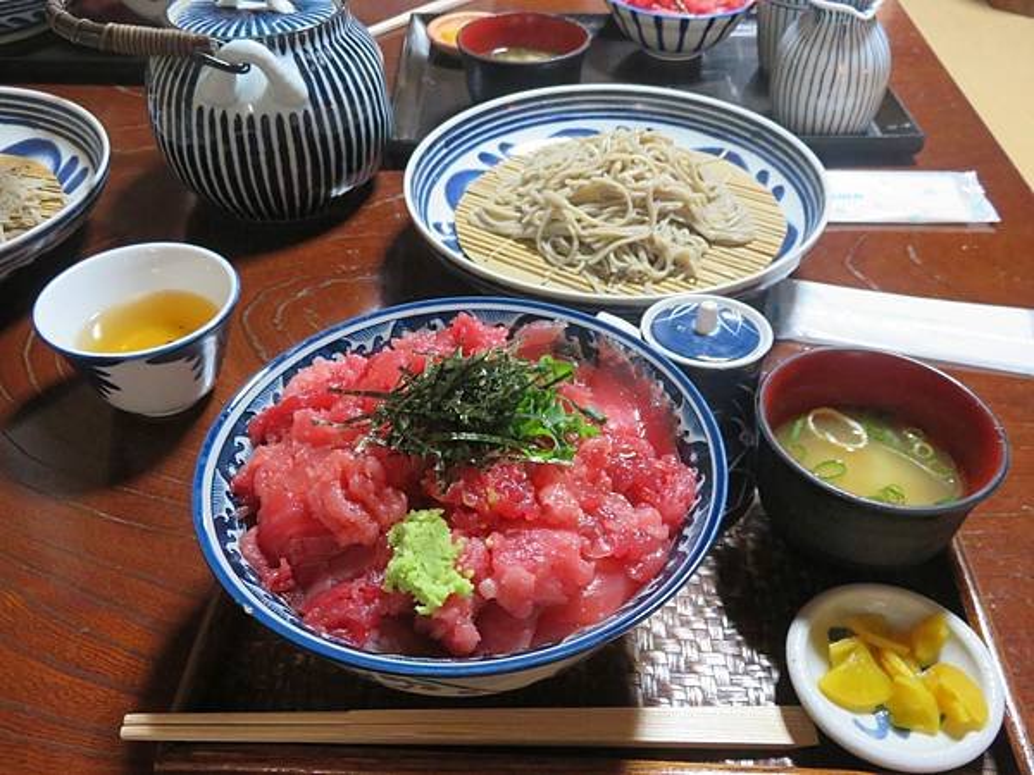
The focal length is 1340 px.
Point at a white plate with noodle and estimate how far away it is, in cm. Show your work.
Location: (591, 119)
Edge pixels: (405, 174), (822, 185)
Size in the image = √((822 − 405)² + (185 − 174)²) = 417 px
Physical size ≈ 22.0 cm
Distance from the camera = focal length × physical size ÷ size in the image = 1340 × 22.0 ÷ 417 = 70.7 cm
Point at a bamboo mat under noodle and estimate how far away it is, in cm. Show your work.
Location: (554, 278)
Edge pixels: (460, 240), (784, 236)
Size in the image = √((784 − 460)² + (240 − 236)²) = 324 px
Physical size ≈ 15.4 cm
Distance from the camera = focal length × physical size ÷ size in the image = 1340 × 15.4 ÷ 324 = 63.7 cm
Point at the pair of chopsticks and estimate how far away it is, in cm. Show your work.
Location: (498, 727)
Edge pixels: (126, 727), (814, 727)
Size in the image = 814 − 126 = 688 px
Physical size ≈ 22.4 cm
Distance from the camera = focal length × physical size ÷ size in the image = 1340 × 22.4 ÷ 688 = 43.6 cm
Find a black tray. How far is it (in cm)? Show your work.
Location: (635, 66)
Edge pixels: (402, 71), (919, 128)
Size in the image = √((919 − 402)² + (128 − 71)²) = 520 px
Physical size ≈ 31.6 cm
Distance from the camera = focal length × physical size ÷ size in the image = 1340 × 31.6 ÷ 520 = 81.4 cm
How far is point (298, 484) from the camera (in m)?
0.441
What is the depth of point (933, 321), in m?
0.600
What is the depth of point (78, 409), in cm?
55.7
